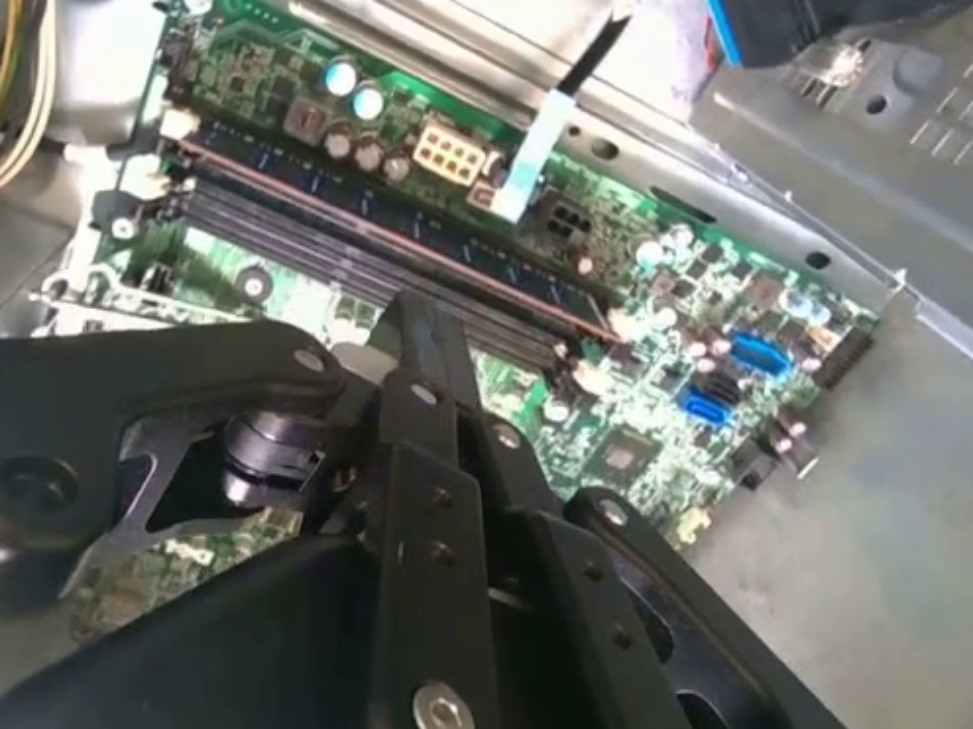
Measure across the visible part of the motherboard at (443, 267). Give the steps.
True size: about 23.5 cm
Opposite edges: (149, 153), (809, 409)
Apparent size = sqrt((809 - 149)^2 + (409 - 153)^2) = 708 px
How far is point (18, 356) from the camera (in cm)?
8.2
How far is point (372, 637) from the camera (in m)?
0.067
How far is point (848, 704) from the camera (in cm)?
22.3
